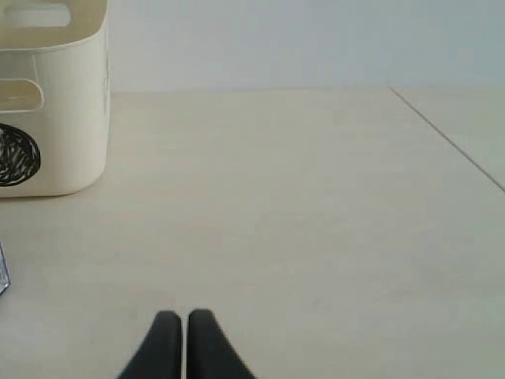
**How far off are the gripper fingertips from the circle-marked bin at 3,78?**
The gap is 32.8 cm.

